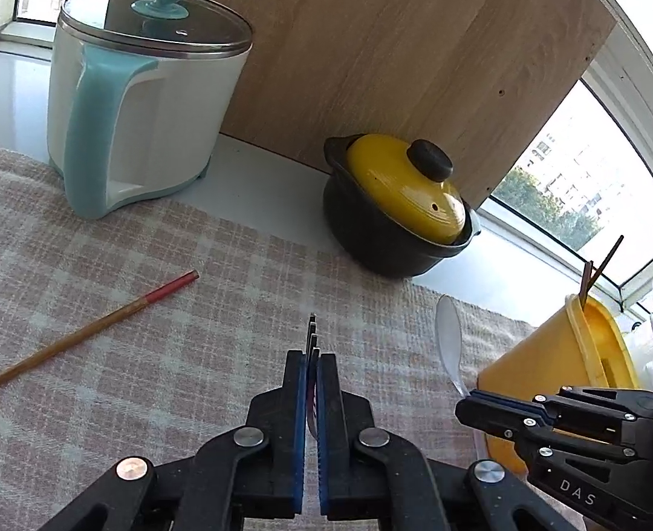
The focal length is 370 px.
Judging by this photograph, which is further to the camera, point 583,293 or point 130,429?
point 583,293

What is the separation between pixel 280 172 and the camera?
41.7cm

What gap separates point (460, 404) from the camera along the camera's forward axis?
0.20 m

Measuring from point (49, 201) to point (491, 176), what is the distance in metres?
0.52

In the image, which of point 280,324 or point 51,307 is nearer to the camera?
point 51,307

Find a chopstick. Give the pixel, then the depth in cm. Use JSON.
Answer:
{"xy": [71, 341], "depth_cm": 19.6}

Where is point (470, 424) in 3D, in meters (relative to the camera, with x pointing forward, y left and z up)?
(0.198, -0.087, -0.094)

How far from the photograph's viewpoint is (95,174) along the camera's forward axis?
0.20 meters

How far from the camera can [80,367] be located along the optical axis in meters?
0.19

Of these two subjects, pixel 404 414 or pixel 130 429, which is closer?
pixel 130 429

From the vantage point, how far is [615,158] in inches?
22.01

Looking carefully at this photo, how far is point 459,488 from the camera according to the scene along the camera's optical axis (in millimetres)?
67

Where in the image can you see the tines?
[311, 338]

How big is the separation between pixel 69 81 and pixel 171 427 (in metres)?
0.25

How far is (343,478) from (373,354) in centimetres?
25.2

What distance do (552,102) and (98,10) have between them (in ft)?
1.66

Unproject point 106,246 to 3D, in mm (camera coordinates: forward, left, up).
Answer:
(252, 170, 15)

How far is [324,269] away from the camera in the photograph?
352mm

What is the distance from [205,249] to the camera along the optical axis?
0.978 feet

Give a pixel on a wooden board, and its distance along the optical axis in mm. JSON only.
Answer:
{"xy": [398, 8], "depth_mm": 318}

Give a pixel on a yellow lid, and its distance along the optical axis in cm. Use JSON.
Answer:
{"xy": [398, 201], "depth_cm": 32.5}

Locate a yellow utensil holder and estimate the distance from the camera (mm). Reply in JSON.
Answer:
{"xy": [567, 359], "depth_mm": 257}

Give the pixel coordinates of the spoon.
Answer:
[449,341]
